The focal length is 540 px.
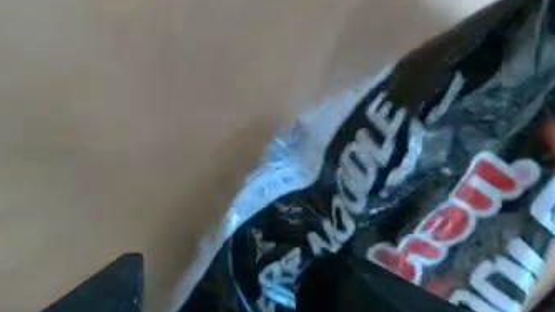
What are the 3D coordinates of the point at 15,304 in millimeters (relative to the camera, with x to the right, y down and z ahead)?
(-58, 33, 111)

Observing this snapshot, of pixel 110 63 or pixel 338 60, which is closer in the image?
pixel 110 63

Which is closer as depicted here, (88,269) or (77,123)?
(77,123)

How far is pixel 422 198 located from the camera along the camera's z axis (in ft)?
0.330

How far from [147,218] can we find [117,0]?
0.049 m

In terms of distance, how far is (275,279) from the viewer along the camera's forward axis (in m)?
0.099

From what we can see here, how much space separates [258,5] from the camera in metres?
0.103

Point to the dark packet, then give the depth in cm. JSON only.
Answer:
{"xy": [416, 191], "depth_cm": 10.0}

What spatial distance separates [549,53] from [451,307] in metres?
0.047

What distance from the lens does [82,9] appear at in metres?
0.086

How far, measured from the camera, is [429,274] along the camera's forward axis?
10.3cm

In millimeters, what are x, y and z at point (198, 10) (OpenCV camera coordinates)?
(-14, -26, 97)

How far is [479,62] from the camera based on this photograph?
9.7cm

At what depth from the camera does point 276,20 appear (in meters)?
0.107

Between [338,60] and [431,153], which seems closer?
[431,153]

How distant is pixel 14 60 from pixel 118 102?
0.021 m

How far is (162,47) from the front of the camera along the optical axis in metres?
0.097

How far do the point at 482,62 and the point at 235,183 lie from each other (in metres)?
0.056
